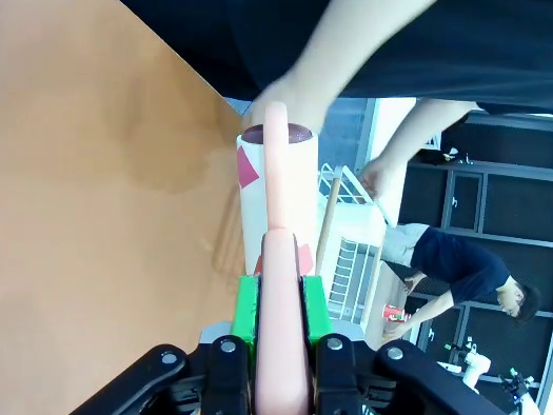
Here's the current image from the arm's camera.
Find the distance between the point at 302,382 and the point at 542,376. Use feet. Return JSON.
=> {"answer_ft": 16.6}
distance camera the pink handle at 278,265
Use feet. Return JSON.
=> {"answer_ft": 0.5}
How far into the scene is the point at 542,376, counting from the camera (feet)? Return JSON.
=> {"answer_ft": 11.4}
